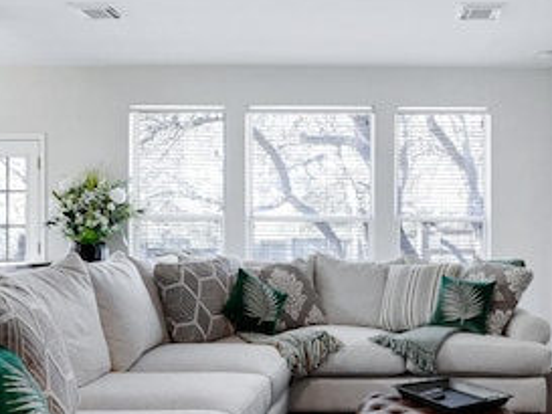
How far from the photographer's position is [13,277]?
2426mm

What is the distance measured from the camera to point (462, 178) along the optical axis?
5.39m

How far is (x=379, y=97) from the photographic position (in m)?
5.47

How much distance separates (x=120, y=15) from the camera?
14.9 ft

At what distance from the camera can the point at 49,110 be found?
5.93 meters

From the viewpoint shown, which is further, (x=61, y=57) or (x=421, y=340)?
(x=61, y=57)

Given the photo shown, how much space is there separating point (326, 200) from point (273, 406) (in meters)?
2.80

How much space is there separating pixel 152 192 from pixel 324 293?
2216 millimetres

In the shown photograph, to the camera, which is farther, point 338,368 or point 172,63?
point 172,63

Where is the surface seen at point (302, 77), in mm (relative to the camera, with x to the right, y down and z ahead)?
(262, -1133, 5572)

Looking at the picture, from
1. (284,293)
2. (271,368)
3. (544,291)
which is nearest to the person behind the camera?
(271,368)

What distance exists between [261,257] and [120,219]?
125 centimetres

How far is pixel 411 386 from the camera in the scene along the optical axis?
100 inches

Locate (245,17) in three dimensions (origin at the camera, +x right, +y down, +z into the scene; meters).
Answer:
(-0.18, -1.30, 4.43)

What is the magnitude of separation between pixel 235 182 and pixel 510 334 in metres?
2.88

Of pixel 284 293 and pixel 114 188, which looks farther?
pixel 114 188

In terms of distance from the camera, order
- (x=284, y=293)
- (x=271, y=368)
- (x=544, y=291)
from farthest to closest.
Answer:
(x=544, y=291) > (x=284, y=293) > (x=271, y=368)

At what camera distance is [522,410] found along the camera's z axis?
3255mm

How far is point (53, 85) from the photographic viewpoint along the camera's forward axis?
5.93m

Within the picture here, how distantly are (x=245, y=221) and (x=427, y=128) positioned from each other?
6.00 feet

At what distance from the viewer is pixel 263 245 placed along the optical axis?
5605 millimetres

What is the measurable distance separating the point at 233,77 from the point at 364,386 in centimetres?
324

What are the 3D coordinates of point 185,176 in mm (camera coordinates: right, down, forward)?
(-784, -258, 5737)
